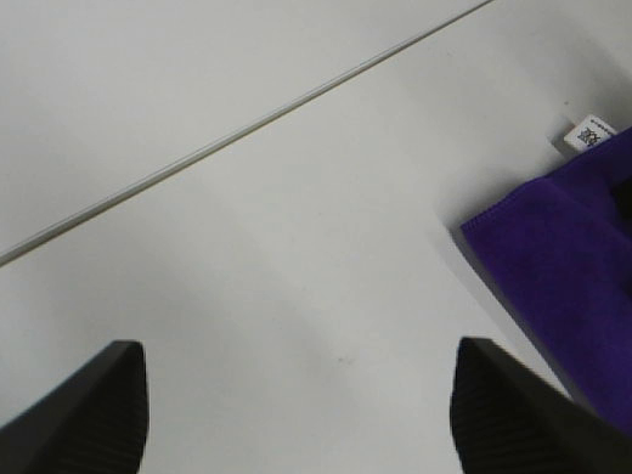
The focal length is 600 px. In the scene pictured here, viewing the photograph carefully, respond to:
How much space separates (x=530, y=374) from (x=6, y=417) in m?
0.228

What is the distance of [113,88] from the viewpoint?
0.324 meters

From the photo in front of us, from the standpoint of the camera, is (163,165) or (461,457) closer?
(461,457)

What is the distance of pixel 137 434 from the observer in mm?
113

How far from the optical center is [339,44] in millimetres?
374

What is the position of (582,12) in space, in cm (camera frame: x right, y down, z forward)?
(19.2, -16.2, 43.9)

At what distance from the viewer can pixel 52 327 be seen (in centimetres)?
26.9

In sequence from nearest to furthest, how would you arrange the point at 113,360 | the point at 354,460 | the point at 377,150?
the point at 113,360 → the point at 354,460 → the point at 377,150

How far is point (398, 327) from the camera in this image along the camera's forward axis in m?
0.309

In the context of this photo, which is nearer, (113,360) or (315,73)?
(113,360)

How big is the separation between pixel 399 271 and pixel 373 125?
0.300 feet

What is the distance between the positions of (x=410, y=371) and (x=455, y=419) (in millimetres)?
183

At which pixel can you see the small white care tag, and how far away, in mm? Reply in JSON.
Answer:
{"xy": [588, 134], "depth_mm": 390}

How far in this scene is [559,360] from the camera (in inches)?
12.29

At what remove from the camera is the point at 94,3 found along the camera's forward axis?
342 mm

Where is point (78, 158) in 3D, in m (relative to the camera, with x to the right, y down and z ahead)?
(-0.121, -0.040, 0.303)

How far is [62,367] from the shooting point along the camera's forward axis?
263 millimetres

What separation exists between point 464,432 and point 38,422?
0.075 m
